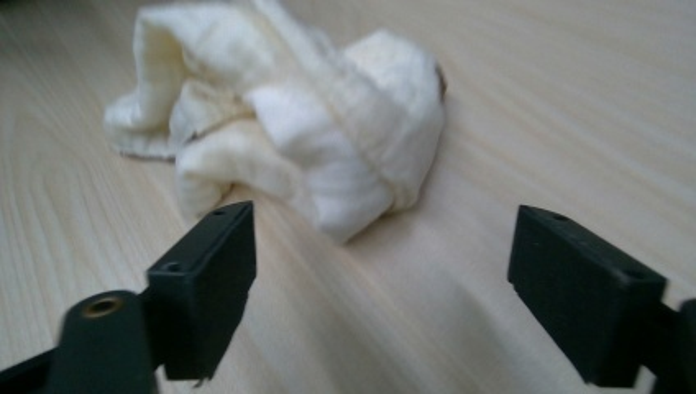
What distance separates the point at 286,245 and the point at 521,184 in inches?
3.76

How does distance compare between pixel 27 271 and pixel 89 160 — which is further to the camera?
pixel 89 160

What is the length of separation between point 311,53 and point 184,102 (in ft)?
0.185

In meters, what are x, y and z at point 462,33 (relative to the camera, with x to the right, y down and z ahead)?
(0.063, -0.090, 0.195)

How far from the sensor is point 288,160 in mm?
117

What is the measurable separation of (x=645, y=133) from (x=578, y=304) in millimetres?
122

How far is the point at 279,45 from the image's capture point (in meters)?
0.115

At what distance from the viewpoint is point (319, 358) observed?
0.375 ft

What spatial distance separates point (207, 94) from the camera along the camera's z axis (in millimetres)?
135

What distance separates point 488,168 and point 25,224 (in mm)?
198

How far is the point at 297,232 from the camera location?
0.139 m

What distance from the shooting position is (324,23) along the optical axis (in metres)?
0.211

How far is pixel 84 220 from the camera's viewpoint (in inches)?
5.94

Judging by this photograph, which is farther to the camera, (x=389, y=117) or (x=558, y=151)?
(x=558, y=151)

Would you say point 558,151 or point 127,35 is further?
point 127,35

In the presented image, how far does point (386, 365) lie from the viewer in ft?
0.366

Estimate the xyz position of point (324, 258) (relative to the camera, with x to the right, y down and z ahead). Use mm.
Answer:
(-9, 23, 132)

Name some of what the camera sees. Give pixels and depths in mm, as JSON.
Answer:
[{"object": "cloth", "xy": [329, 123], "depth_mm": 111}]
